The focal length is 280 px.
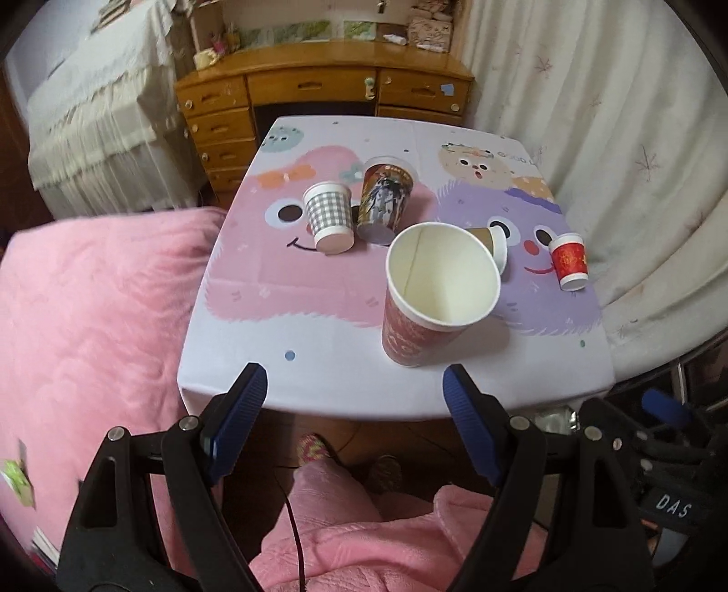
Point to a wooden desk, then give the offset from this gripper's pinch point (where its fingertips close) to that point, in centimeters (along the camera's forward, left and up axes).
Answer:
[318,86], offset (73.3, 14.4, 80.6)

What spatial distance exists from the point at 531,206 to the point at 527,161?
7.89 inches

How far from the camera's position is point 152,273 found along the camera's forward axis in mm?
535

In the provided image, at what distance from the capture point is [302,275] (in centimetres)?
39.5

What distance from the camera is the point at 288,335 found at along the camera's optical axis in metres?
0.352

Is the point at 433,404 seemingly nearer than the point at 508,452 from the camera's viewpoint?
No

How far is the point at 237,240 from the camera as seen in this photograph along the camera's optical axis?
16.73 inches

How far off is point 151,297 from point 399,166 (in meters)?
0.581

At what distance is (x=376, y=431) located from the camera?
0.901 metres

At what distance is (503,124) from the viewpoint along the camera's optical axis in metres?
0.653

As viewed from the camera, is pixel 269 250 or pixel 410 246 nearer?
pixel 410 246

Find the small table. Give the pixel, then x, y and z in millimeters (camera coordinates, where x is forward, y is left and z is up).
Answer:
(318,383), at (324, 46, -116)

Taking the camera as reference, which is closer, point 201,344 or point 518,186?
point 201,344

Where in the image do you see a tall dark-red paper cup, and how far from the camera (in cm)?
[432, 295], 26.5 cm

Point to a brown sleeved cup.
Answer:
[493,244]

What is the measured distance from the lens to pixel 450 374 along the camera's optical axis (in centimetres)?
10.6

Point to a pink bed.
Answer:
[90, 342]

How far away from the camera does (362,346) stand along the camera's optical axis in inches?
13.73

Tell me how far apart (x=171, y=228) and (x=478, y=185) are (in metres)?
0.734

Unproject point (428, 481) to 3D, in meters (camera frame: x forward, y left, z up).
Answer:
(0.804, -0.259, -0.690)

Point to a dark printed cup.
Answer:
(383, 202)

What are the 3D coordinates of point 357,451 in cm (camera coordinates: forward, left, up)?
(86.4, -0.3, -57.3)

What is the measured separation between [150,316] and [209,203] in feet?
3.744
